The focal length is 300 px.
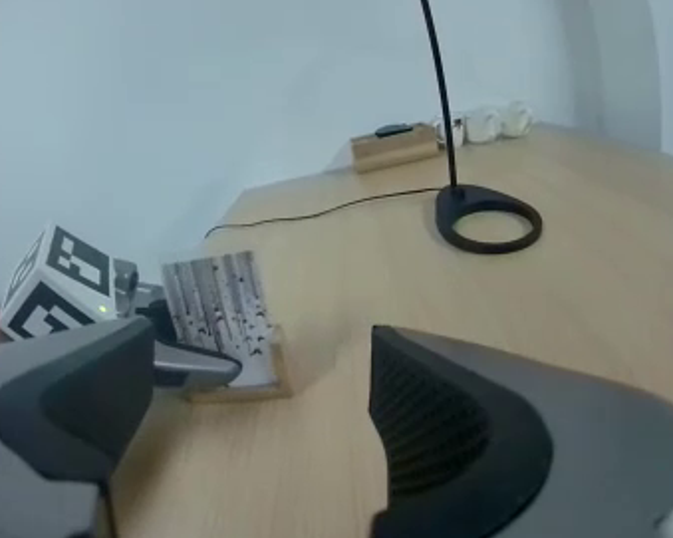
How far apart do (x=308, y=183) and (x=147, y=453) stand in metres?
0.728

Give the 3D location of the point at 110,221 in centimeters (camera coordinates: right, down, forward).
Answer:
(-89.6, -14.7, 98.4)

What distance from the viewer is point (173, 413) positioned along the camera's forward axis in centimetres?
27.0

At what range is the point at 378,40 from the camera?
69.3cm

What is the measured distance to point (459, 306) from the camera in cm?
33.1

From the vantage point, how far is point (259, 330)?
0.867ft

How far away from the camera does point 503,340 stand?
283 millimetres

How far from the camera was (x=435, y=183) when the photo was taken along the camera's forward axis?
0.628 m

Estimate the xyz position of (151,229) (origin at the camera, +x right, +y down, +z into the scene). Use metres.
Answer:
(-0.695, -0.123, 1.004)

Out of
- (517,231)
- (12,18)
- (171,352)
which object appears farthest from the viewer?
(12,18)

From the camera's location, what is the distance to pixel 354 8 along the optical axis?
0.639m

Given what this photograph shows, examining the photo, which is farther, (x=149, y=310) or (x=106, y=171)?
(x=106, y=171)

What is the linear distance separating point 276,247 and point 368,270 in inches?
7.45

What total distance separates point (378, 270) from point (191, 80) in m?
0.800

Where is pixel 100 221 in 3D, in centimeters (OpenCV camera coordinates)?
(-95.1, -14.5, 98.3)

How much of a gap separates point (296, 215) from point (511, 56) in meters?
0.796

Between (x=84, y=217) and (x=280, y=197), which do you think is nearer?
(x=280, y=197)

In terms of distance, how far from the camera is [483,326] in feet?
0.992

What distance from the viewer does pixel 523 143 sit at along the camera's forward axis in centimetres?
70.5

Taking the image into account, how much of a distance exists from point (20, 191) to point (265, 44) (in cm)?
134.9

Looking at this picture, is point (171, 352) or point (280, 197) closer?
point (171, 352)

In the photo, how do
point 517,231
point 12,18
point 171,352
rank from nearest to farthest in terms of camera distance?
point 171,352 → point 517,231 → point 12,18

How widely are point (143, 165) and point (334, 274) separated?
0.862m
